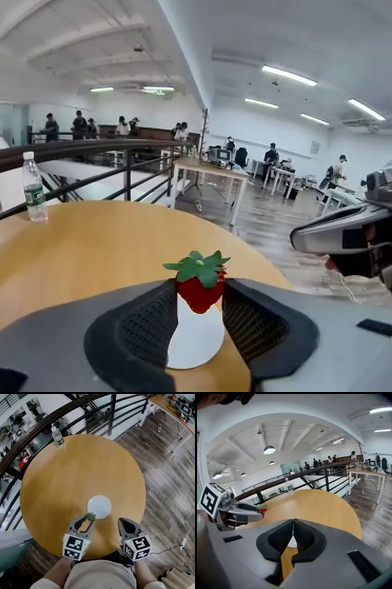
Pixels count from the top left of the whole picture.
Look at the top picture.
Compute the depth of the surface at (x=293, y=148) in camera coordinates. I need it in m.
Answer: about 5.31 m
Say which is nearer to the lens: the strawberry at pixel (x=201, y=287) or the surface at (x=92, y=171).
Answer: the strawberry at pixel (x=201, y=287)
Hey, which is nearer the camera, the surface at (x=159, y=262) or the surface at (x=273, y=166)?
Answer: the surface at (x=159, y=262)
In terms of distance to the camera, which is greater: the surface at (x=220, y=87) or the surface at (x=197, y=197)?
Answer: the surface at (x=220, y=87)
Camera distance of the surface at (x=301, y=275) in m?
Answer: about 1.39 m
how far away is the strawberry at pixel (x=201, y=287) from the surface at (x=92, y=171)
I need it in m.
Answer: about 4.86 m
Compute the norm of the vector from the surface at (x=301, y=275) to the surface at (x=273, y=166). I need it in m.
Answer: about 3.79 m
